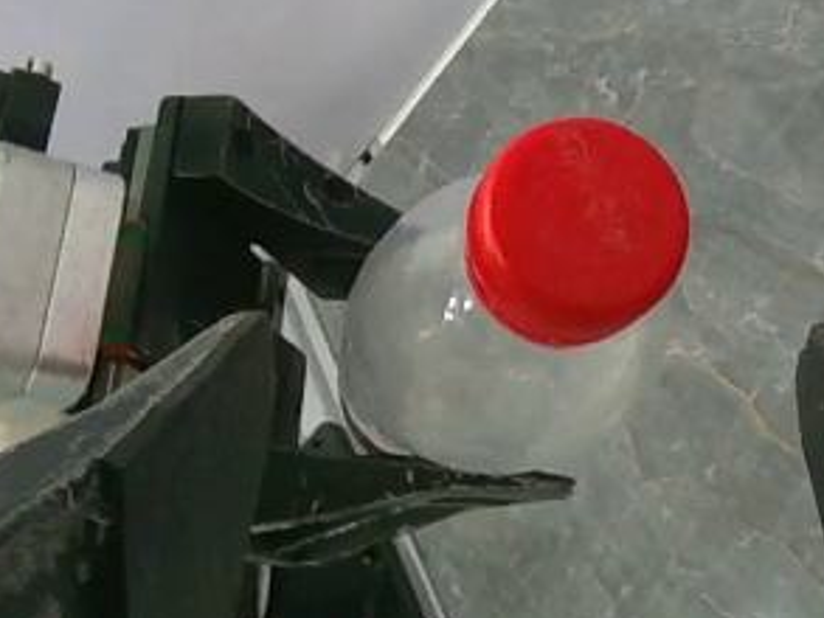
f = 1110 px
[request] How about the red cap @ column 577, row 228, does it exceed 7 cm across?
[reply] No.
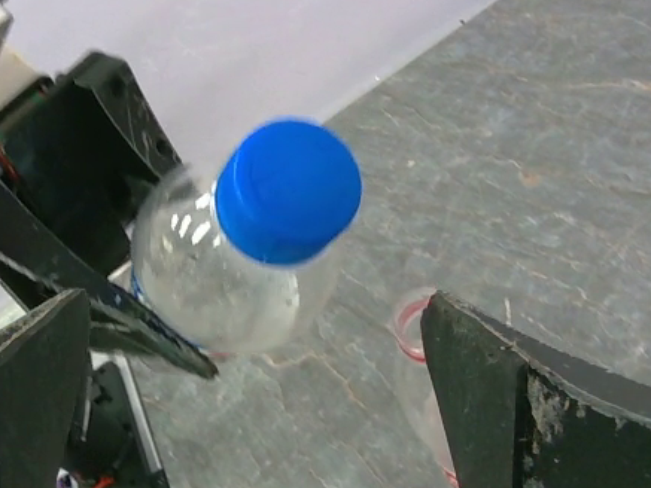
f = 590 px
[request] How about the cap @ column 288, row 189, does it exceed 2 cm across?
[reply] Yes.
